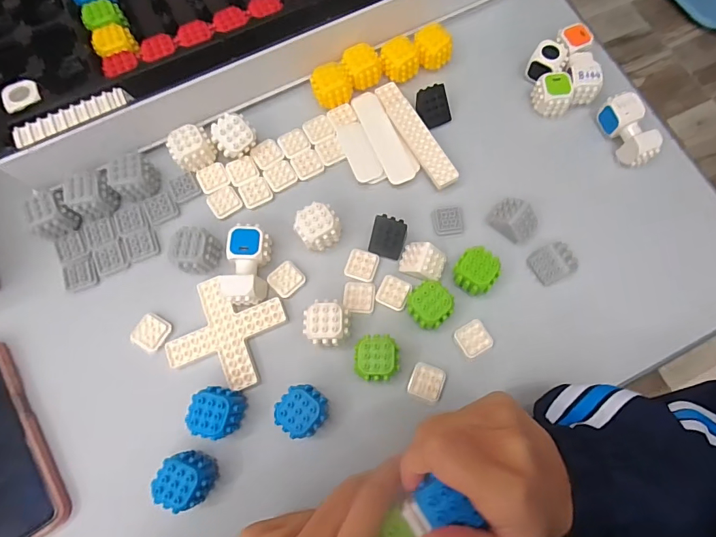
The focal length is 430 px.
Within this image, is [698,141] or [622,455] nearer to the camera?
[622,455]

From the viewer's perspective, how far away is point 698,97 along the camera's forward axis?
3.650 feet

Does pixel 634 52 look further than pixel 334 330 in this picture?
Yes

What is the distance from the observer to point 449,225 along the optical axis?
1.305 ft

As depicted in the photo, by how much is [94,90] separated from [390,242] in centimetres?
30.6

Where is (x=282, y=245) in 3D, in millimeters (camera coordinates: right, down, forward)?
(-69, -21, 411)

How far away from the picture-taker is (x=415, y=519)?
0.212 metres

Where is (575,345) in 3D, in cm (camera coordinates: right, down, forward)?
(19.1, 6.8, 35.5)

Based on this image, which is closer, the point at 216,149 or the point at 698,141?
the point at 216,149

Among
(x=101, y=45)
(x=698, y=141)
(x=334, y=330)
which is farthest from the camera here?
(x=698, y=141)

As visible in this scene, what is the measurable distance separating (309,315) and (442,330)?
117 millimetres

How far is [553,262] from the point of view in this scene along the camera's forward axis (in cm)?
36.6

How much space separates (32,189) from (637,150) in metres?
0.575

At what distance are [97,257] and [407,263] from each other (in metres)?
0.286

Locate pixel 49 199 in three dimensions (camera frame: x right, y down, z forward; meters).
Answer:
(-0.273, -0.062, 0.415)

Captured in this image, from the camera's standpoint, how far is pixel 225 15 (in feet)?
1.471

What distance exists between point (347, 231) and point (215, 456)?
0.732 feet

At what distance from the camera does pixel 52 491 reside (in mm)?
368

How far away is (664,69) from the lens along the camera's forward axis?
1113 millimetres

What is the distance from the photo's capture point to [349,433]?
35.8 centimetres

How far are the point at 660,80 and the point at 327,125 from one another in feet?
3.876

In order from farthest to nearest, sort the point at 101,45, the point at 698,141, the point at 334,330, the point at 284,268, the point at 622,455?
the point at 698,141 → the point at 101,45 → the point at 284,268 → the point at 334,330 → the point at 622,455

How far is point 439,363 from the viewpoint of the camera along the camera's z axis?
367 mm
